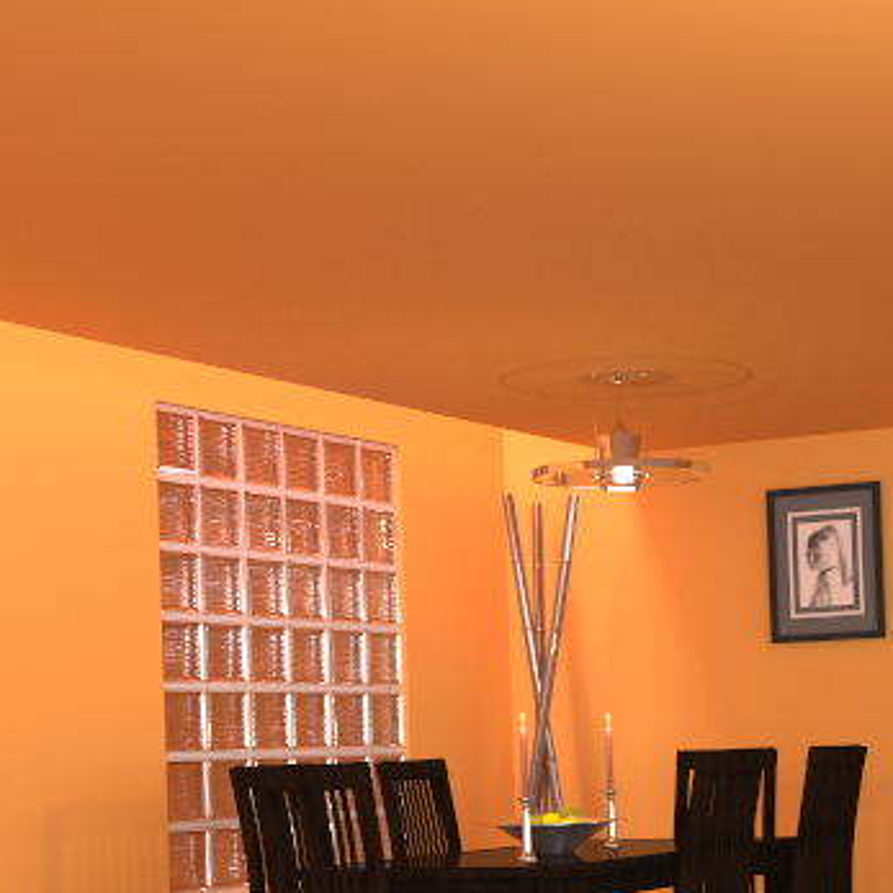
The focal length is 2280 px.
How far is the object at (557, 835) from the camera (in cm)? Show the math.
Edges: (492, 829), (604, 834)
Physical span ≈ 25.6 cm
Span in the image = √((604 − 492)² + (834 − 829)²) = 112 px
Distance = focal length × physical span / span in the image = 2280 × 25.6 / 112 = 521.1 cm
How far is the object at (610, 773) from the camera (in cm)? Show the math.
Edges: (609, 712), (613, 852)
Physical span ≈ 33.5 cm
Span in the image = √((613 − 609)² + (852 − 712)²) = 140 px
Distance = focal length × physical span / span in the image = 2280 × 33.5 / 140 = 545.6 cm
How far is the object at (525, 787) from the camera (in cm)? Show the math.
Edges: (521, 715), (528, 860)
Physical span ≈ 31.5 cm
Span in the image = √((528 − 521)² + (860 − 715)²) = 145 px
Distance = focal length × physical span / span in the image = 2280 × 31.5 / 145 = 495.3 cm
